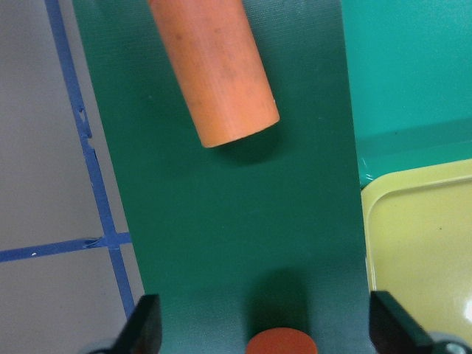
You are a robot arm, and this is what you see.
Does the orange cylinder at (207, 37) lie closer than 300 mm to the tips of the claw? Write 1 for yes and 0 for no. 1
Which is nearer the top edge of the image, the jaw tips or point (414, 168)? Point (414, 168).
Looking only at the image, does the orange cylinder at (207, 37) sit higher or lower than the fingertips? Higher.
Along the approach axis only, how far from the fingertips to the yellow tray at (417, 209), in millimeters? Approximately 136 mm.
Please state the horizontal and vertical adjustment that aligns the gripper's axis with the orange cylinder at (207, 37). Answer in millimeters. 26 mm left, then 122 mm up.
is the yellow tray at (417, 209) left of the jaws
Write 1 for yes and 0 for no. 0
